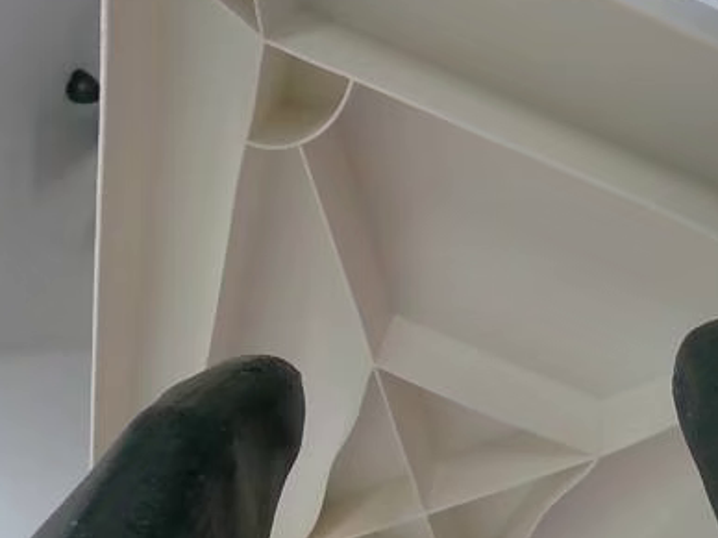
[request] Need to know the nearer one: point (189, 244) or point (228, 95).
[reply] point (228, 95)
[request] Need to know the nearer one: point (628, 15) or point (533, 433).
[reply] point (628, 15)
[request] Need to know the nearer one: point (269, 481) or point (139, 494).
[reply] point (139, 494)
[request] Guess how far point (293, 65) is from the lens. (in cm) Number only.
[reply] 21.6
